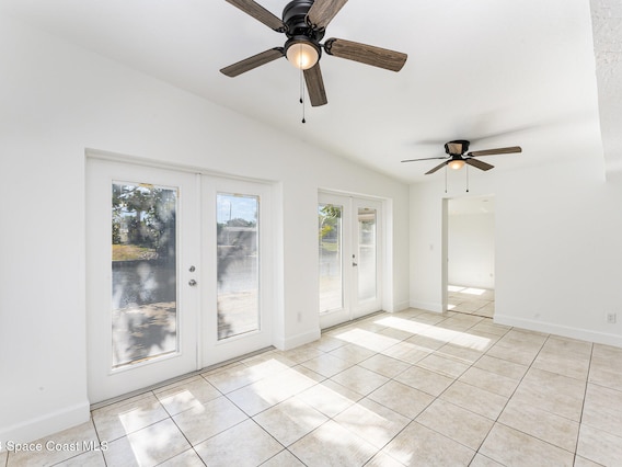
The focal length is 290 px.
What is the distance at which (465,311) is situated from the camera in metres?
5.46

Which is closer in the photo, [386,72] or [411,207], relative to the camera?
[386,72]

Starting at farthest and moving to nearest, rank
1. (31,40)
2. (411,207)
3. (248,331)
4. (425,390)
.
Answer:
(411,207) > (248,331) > (425,390) > (31,40)

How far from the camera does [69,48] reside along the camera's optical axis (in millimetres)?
2264

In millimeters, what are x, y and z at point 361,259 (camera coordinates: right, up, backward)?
(910, -460, -5125)

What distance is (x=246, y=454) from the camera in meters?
1.93

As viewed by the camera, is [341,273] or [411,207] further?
[411,207]

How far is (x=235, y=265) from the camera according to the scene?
136 inches

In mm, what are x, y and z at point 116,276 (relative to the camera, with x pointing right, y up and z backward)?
(-1758, -393, -2628)

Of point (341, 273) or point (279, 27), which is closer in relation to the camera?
point (279, 27)

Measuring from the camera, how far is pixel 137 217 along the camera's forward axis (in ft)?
9.00

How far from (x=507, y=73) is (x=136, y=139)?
10.1ft

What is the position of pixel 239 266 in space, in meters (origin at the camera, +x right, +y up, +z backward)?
(-0.86, -0.40, -3.47)

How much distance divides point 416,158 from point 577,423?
132 inches

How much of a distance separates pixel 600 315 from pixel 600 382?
1.51m

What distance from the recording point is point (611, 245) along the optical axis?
381cm

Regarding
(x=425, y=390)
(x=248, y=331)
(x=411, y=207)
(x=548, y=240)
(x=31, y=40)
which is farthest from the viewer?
(x=411, y=207)

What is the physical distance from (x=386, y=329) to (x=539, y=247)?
2.65m

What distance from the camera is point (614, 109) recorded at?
2.00 m

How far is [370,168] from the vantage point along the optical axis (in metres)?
4.85

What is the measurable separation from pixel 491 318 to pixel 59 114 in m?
6.25

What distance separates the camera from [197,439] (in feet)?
6.81

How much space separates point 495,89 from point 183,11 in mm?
2424
